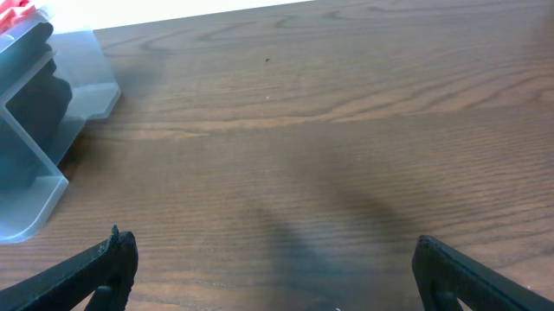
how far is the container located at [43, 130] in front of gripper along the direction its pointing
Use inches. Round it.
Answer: Close to 8 in.
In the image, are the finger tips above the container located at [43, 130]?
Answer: No.
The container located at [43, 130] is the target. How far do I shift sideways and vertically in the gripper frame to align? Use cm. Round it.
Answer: It's 25 cm left and 3 cm down in the gripper's frame.
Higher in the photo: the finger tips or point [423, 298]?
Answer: The finger tips are higher in the photo.
